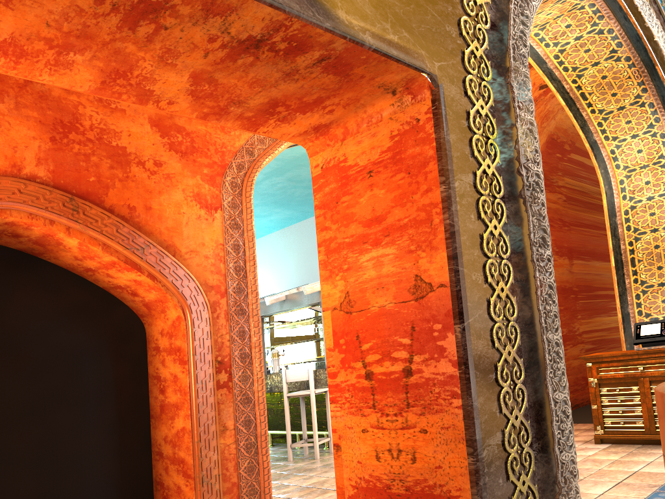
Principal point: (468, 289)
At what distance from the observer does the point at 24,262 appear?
4666 mm

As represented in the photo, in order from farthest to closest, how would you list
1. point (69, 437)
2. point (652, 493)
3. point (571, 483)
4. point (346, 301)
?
1. point (69, 437)
2. point (652, 493)
3. point (346, 301)
4. point (571, 483)

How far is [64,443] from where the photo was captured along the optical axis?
4701 mm

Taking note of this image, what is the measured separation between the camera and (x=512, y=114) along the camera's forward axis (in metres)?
3.35

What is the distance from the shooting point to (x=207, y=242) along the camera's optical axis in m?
5.08

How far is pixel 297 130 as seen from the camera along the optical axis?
327 cm

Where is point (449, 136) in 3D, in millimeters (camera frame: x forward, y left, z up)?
(2843, 100, 786)

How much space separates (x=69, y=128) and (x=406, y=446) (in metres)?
3.80

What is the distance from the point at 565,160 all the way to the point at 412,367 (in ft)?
27.7

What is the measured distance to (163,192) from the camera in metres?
4.83

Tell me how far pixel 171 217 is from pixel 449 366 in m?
3.43

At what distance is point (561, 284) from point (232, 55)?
8.11m

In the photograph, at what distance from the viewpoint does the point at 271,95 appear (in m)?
2.82

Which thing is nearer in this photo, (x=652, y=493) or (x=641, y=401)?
(x=652, y=493)

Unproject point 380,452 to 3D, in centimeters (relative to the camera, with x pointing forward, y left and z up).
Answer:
(307, 46, -91)

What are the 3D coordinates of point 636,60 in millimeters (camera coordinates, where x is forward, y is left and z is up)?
(5753, -1736, 2374)

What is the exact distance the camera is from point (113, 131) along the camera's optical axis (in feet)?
15.1

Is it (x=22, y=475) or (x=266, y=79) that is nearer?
(x=266, y=79)

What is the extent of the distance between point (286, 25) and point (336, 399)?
2.04 m

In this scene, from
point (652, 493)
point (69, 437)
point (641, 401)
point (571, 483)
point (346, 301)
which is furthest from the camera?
point (641, 401)

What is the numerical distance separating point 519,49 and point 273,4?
5.33 ft

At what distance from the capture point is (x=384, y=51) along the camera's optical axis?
256cm

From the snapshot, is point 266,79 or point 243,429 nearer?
point 266,79
